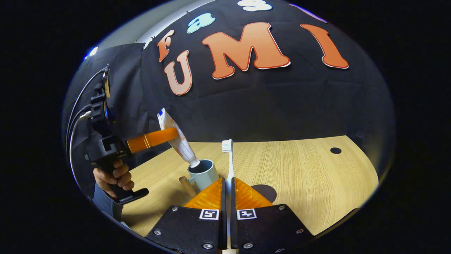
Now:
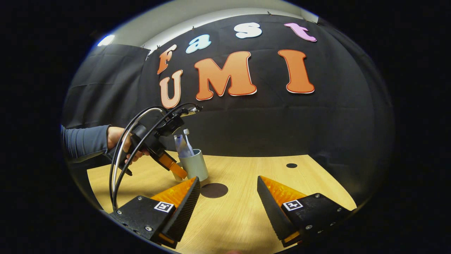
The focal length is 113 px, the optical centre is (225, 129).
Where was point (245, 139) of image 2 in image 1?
[283, 121]
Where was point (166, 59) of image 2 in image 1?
[166, 45]
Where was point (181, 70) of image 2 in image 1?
[186, 51]
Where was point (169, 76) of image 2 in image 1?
[174, 60]
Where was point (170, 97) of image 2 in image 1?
[180, 82]
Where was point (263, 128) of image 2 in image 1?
[302, 109]
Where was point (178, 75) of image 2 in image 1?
[184, 56]
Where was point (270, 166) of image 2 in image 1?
[314, 153]
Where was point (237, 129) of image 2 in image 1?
[272, 110]
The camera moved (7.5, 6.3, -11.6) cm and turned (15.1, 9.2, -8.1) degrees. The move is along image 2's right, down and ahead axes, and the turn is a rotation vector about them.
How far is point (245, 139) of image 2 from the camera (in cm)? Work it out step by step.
Same point in image 1: (283, 121)
Lens distortion: too large to triangulate
Estimated depth ~ 64.6 cm
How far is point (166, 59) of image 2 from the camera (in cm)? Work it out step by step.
Same point in image 1: (166, 45)
Lens distortion: too large to triangulate
Estimated depth ~ 82.9 cm
